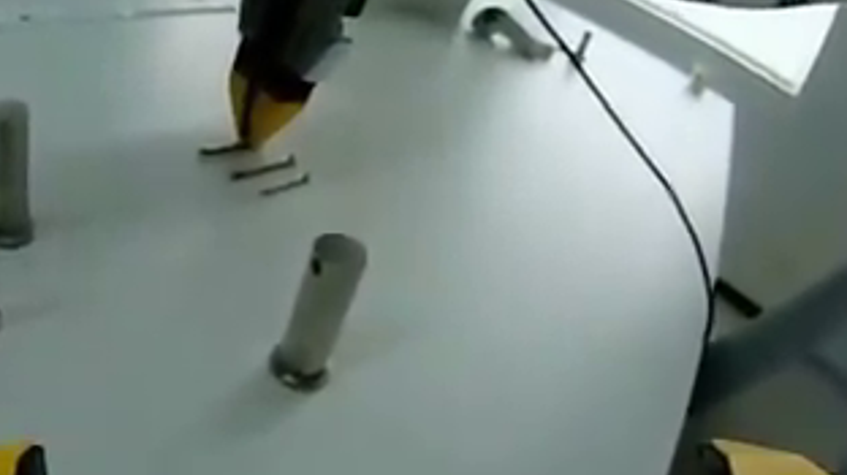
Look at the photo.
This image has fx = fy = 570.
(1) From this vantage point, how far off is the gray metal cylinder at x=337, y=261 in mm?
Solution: approximately 192 mm
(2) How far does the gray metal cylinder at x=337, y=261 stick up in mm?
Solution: approximately 66 mm
